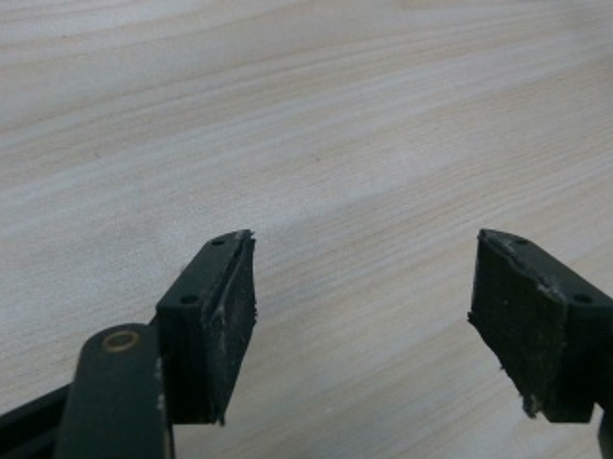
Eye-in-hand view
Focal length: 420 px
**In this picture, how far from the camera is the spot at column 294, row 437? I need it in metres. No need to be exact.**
About 0.13 m.

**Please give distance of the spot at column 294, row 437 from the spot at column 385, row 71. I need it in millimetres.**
Estimated: 144 mm.

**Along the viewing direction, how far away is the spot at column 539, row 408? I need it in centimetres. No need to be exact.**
It's roughly 7 cm from the lens.

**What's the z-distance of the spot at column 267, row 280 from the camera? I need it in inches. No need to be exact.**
It's about 6 in away.

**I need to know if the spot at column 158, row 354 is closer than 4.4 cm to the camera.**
no

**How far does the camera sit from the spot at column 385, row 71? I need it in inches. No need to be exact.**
Approximately 7 in.

